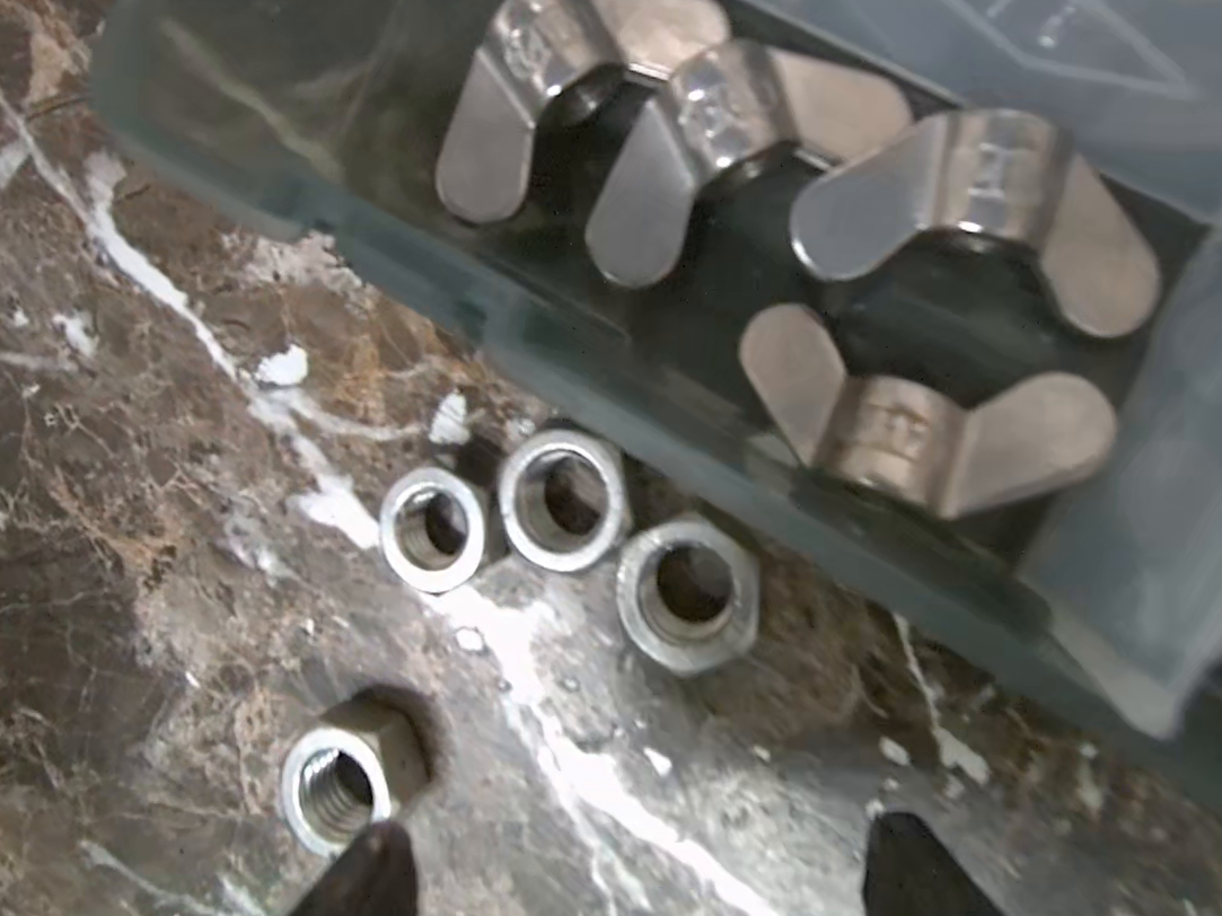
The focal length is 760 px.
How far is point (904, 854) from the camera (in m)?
0.083
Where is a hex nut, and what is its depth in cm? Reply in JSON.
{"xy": [556, 547], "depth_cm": 13.2}
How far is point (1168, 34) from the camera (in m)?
0.080
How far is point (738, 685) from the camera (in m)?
0.137
